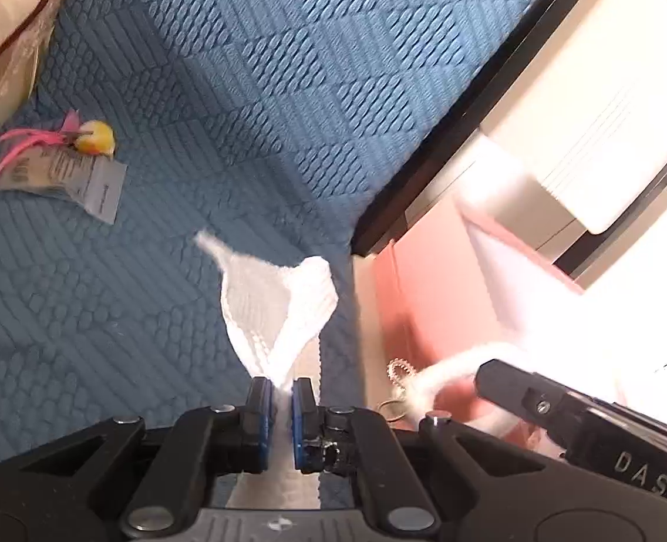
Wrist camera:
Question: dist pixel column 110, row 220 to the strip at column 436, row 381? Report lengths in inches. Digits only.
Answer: 10.2

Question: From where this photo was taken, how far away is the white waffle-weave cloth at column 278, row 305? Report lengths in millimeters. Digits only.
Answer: 173

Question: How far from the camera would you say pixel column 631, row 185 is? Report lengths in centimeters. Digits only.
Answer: 50.0

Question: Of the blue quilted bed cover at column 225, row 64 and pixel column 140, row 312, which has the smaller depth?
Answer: pixel column 140, row 312

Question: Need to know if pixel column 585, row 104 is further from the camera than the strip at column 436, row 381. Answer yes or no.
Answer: yes

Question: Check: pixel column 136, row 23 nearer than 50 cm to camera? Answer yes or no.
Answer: yes

